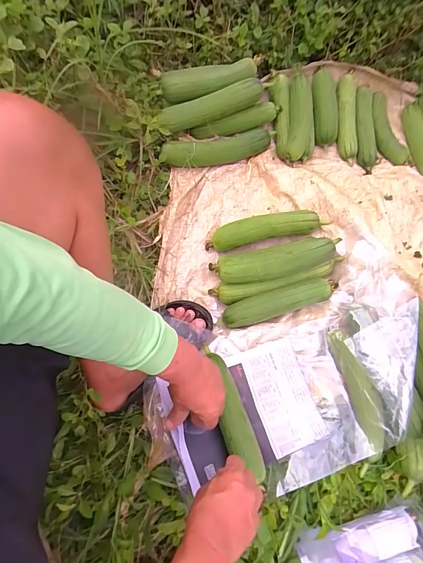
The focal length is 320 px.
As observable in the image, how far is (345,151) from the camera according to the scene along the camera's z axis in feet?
2.665

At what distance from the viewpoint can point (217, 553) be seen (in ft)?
1.122

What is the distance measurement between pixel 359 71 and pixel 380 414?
0.816m

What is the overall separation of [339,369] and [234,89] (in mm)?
653

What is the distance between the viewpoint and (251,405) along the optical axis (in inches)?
23.59

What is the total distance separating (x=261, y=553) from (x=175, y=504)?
0.146 metres

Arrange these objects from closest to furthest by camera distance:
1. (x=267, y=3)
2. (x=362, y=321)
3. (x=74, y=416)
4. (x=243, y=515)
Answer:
1. (x=243, y=515)
2. (x=74, y=416)
3. (x=362, y=321)
4. (x=267, y=3)

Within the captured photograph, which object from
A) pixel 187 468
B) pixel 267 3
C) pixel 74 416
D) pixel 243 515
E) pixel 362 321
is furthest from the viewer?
pixel 267 3

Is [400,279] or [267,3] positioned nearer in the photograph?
[400,279]

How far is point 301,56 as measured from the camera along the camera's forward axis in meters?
0.806

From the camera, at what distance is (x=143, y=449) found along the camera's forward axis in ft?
1.788

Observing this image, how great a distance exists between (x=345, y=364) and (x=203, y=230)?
0.406 meters

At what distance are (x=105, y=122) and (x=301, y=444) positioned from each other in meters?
0.739

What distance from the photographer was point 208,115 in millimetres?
766

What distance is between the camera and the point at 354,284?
2.083 ft

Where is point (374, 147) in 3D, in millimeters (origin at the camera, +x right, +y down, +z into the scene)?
(406, -335, 808)

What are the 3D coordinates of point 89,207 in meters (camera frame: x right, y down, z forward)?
(-0.129, -0.078, 0.343)

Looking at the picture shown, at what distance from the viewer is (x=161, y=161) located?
2.429ft

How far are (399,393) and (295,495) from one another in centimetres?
23.7

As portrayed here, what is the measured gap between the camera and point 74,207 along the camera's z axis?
1.100ft

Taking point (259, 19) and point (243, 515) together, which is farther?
point (259, 19)

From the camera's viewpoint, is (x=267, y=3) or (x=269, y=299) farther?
(x=267, y=3)

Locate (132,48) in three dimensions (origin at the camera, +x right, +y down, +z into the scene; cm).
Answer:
(-18.3, -53.8, 74.8)
